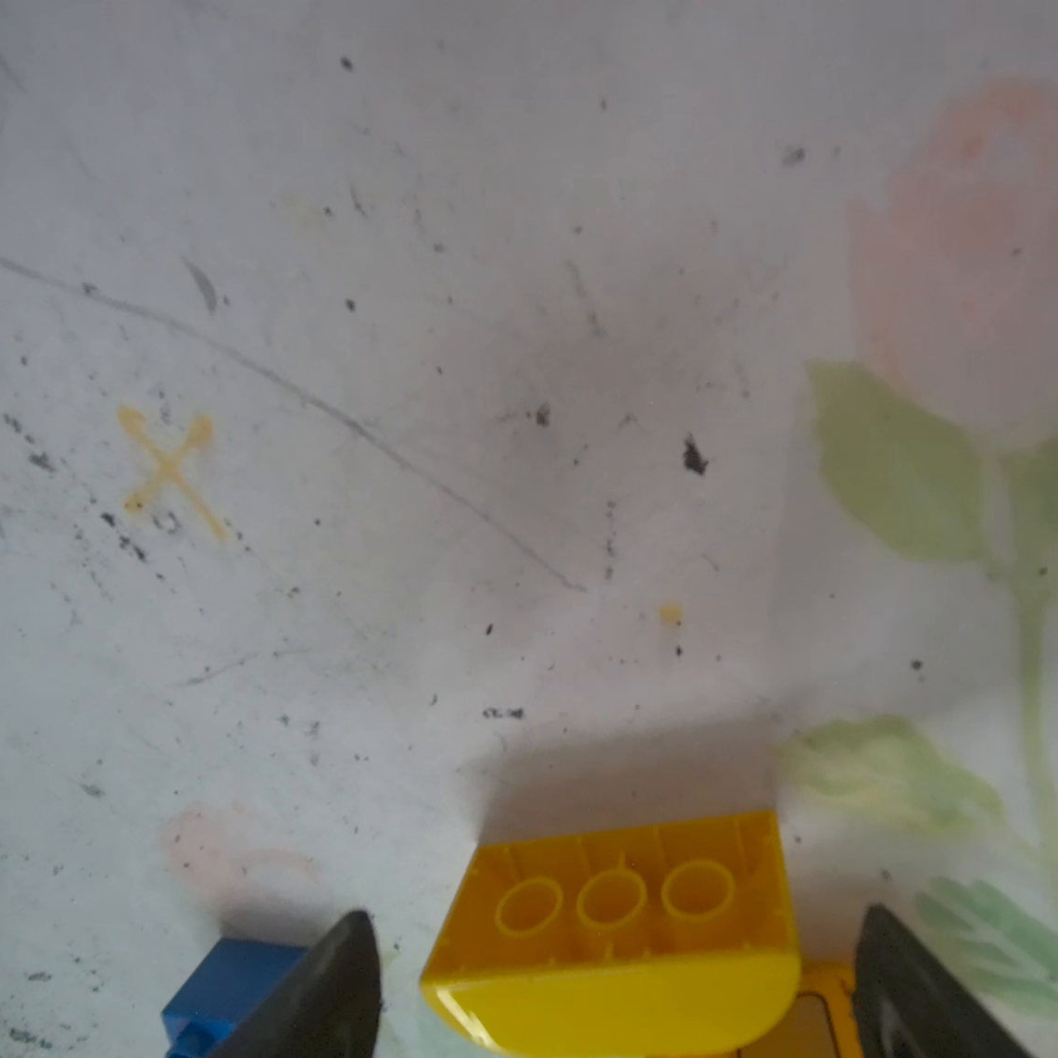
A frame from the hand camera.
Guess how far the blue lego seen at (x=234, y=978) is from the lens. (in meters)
0.144 meters

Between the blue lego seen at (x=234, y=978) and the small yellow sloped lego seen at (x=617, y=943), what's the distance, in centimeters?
10.1 centimeters

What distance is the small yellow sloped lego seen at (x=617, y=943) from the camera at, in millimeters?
104 millimeters

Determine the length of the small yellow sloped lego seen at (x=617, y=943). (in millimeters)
64 millimeters

